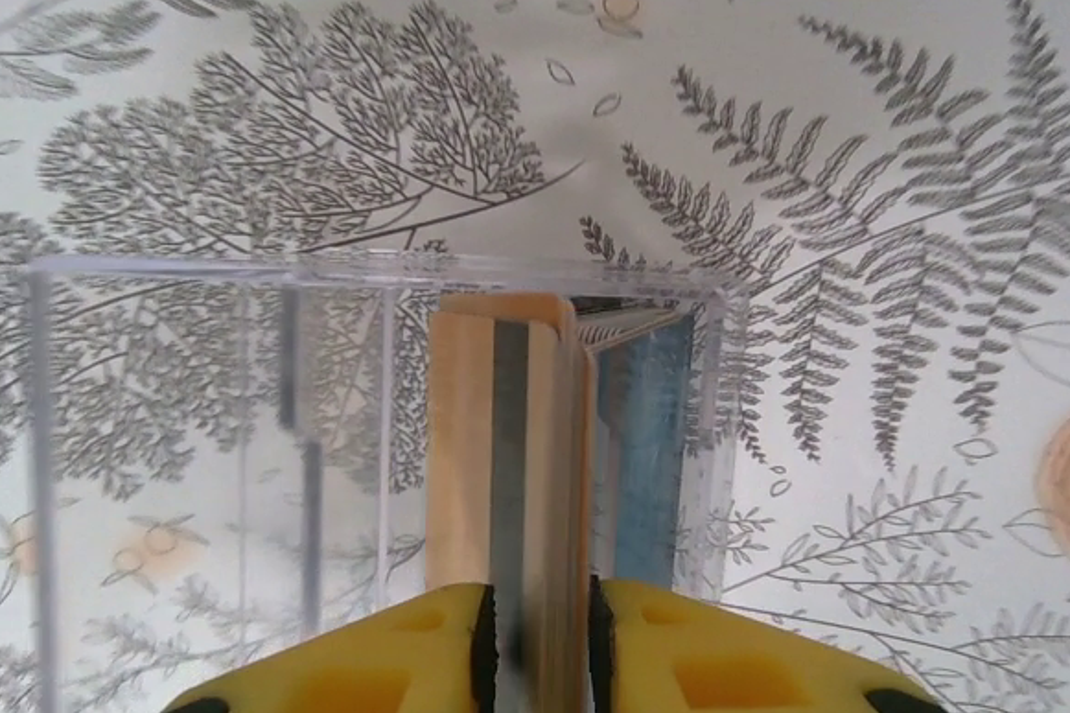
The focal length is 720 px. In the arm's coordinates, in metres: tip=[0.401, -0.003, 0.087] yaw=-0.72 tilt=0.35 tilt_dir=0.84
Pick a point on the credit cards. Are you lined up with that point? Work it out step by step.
Credit cards: pixel (649, 452)
Going straight down, the gripper lands at: (542, 600)
Gap right in the image ≈ 0.025 m
Gap up in the image ≈ 0.003 m
Image right, in the arm's axes = (cos(yaw), sin(yaw)) = (cos(-0.72), sin(-0.72)) = (0.752, -0.659)
Image up, in the arm's axes = (-sin(yaw), cos(yaw)) = (0.659, 0.752)
Move = gap right × image right + gap up × image up = 0.025 × (0.752, -0.659) + 0.003 × (0.659, 0.752) = (0.021, -0.014) m
New position = tip + move = (0.401, -0.003) + (0.021, -0.014) = (0.422, -0.017) m
Length of the move = √(0.021² + (-0.014)²) = 0.025 m
Lined up (within 0.02 m)? 0.025 ≥ 0.02, so no
